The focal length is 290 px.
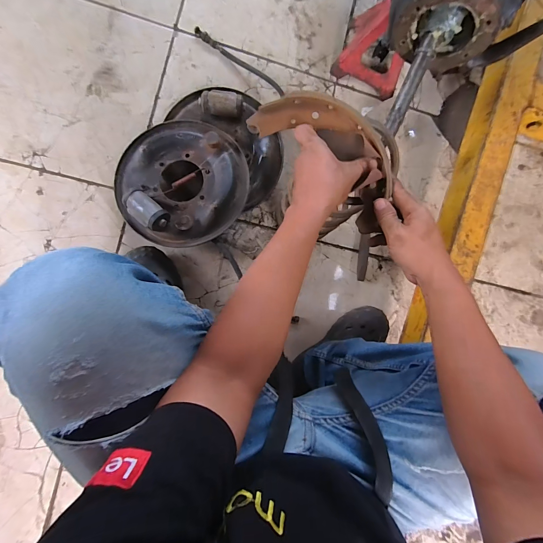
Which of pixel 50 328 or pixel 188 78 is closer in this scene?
pixel 50 328

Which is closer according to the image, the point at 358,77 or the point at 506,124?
the point at 506,124

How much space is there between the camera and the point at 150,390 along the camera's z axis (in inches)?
9.53

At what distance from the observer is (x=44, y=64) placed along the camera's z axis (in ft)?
2.081

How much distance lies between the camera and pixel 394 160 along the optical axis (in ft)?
1.433

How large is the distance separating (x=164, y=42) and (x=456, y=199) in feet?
2.432

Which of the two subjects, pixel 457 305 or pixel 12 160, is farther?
pixel 12 160

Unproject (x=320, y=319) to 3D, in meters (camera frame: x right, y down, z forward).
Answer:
(0.123, 0.119, 0.717)

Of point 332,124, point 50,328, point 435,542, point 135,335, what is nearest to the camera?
point 50,328

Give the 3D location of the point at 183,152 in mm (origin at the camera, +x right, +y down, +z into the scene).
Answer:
(-188, -253, 616)

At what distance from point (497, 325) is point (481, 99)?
58.2cm

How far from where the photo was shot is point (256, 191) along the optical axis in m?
0.673

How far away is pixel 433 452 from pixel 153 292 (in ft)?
1.203

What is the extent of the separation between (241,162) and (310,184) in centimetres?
33.3

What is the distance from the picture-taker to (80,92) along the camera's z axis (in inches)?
25.38

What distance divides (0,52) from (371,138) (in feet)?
2.642

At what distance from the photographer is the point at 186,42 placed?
0.676 meters

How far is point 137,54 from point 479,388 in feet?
2.898

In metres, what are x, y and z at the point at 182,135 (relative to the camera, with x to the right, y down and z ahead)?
(-0.186, -0.284, 0.603)

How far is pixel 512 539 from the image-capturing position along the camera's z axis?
235 mm

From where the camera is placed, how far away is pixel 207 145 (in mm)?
591

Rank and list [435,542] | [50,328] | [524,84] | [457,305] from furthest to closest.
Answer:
[435,542], [524,84], [457,305], [50,328]

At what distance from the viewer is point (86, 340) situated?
0.647ft
